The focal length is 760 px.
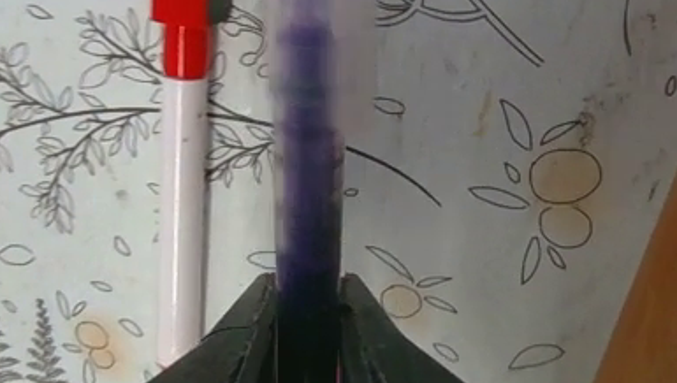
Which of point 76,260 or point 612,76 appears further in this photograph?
point 76,260

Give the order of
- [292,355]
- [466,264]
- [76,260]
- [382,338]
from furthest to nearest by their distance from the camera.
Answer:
[76,260]
[466,264]
[292,355]
[382,338]

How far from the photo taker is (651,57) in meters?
0.132

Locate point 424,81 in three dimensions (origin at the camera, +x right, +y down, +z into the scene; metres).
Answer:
(0.016, -0.020, 0.143)

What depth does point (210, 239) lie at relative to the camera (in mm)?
165

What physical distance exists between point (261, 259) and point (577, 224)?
6.6cm

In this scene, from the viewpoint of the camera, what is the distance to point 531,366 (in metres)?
0.157

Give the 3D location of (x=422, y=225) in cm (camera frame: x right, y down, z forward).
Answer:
(1.7, 0.7, 15.3)

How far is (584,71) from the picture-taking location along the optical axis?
0.444 feet

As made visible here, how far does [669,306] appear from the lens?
0.381 feet

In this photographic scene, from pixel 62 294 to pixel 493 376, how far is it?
0.103m

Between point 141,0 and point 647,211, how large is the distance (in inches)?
4.15

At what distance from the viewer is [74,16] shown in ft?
0.515

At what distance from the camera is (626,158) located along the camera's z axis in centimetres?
13.8

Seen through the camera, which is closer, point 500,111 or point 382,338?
point 382,338

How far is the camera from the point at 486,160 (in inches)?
5.70

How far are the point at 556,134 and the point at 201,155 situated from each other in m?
0.069

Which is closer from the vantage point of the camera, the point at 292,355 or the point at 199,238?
the point at 292,355

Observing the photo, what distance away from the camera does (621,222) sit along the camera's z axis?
0.142 meters

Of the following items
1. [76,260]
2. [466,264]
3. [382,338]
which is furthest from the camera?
[76,260]

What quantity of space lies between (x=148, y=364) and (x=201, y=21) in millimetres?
88

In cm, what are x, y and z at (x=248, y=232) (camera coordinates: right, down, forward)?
(-1.9, 0.9, 16.3)

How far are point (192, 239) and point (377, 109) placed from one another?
48 millimetres
